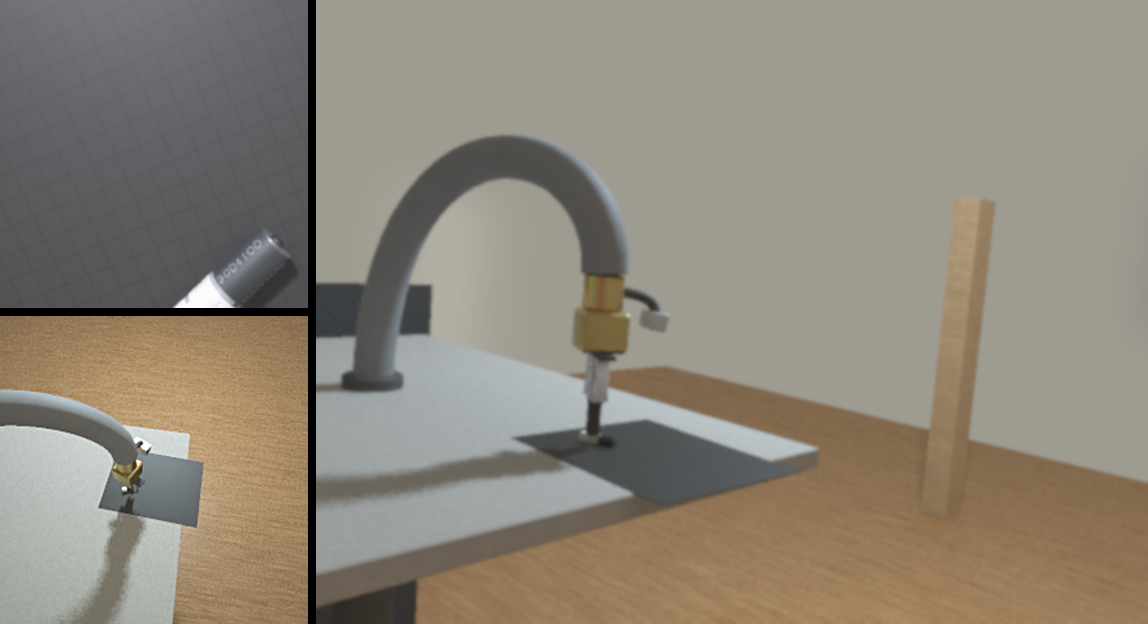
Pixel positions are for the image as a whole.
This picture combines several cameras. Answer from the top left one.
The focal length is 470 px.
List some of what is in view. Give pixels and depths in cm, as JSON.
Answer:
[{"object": "battery", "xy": [219, 296], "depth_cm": 14.0}]

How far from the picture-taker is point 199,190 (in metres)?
0.152

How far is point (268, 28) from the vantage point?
0.144m

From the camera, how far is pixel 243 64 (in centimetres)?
14.6

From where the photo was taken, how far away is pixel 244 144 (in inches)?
5.84

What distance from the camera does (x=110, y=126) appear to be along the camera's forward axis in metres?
0.155
